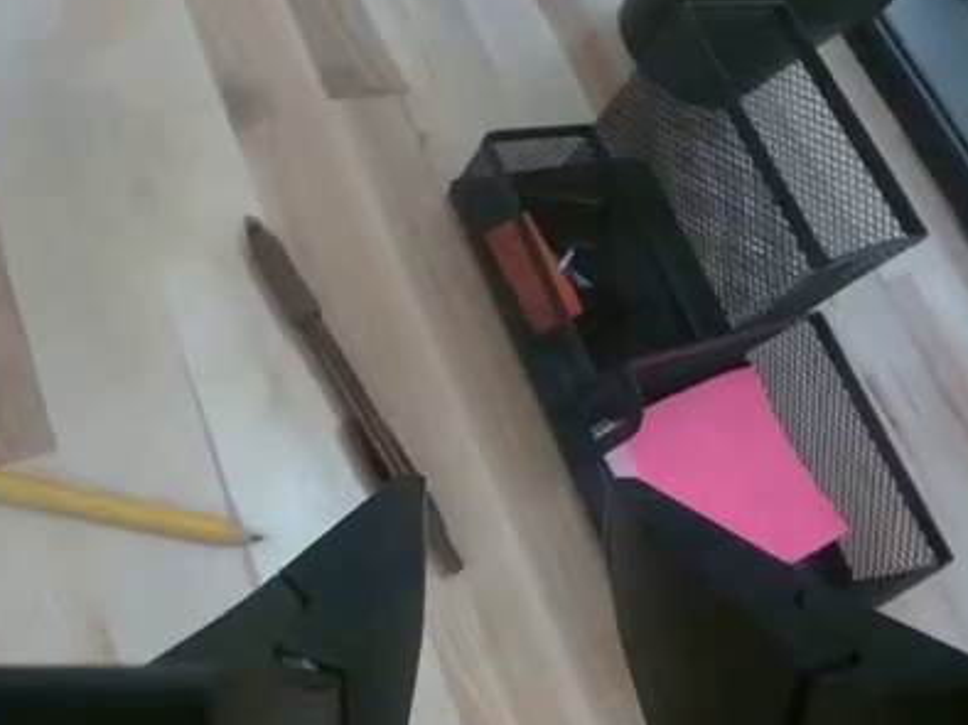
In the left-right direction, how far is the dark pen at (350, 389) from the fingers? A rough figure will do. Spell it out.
four centimetres to the left
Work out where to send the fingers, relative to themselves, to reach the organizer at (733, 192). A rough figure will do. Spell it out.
nine centimetres to the right, two centimetres up and eighteen centimetres forward
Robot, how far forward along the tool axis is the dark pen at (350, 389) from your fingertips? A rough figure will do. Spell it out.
sixteen centimetres
